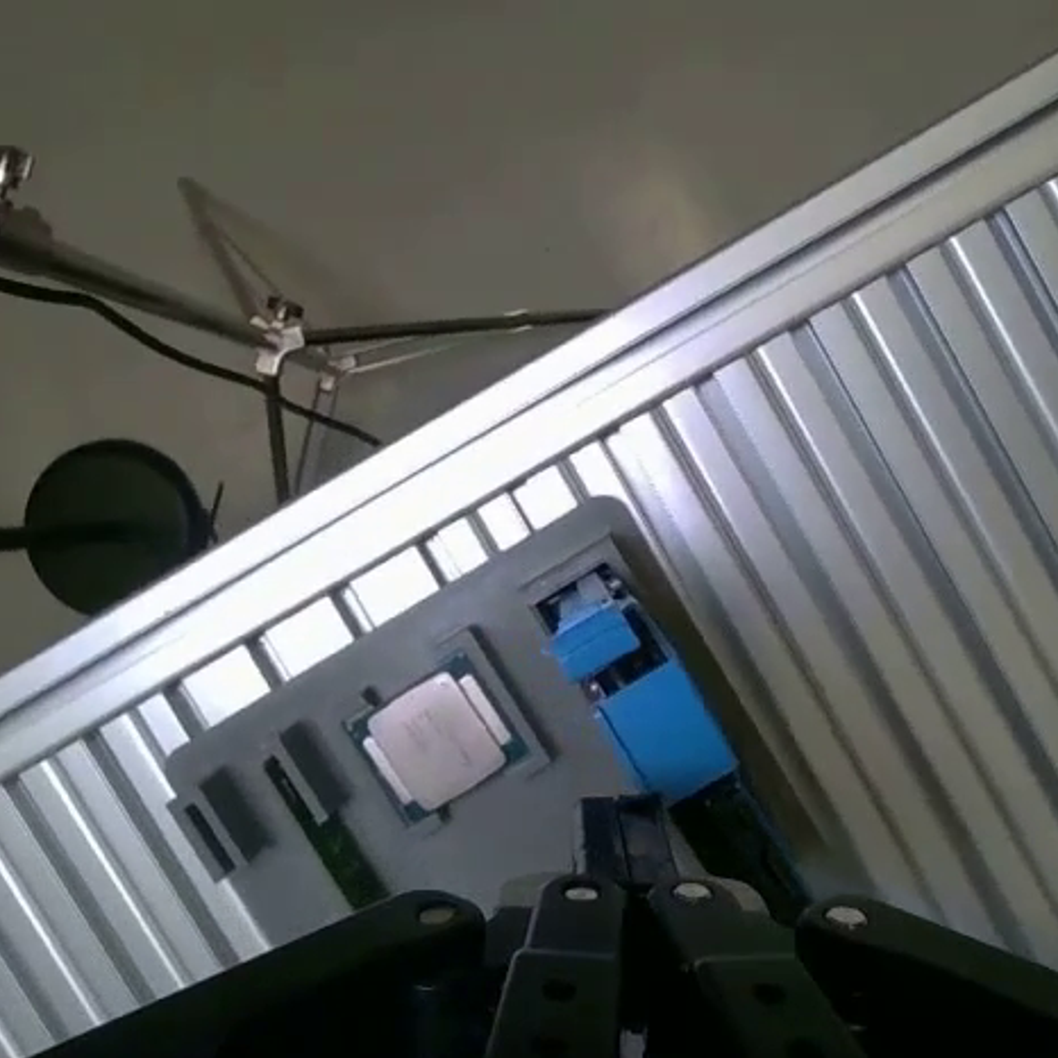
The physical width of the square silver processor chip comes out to 47 mm.
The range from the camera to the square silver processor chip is 330 mm.
